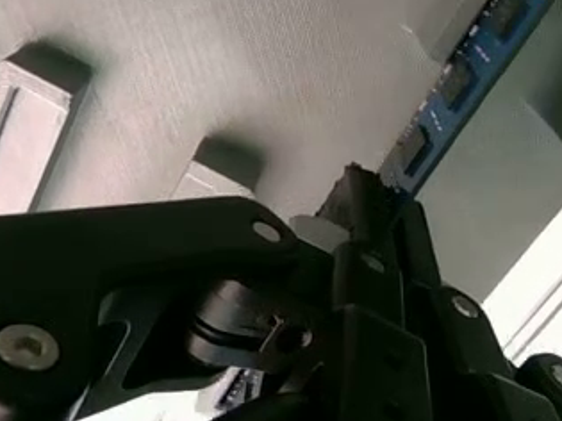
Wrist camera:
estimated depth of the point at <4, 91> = 6.5 inches.
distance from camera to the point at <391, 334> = 3.9 inches.
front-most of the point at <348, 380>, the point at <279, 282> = The point at <348, 380>.
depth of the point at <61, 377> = 2.9 inches.
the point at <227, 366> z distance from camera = 4.5 inches.
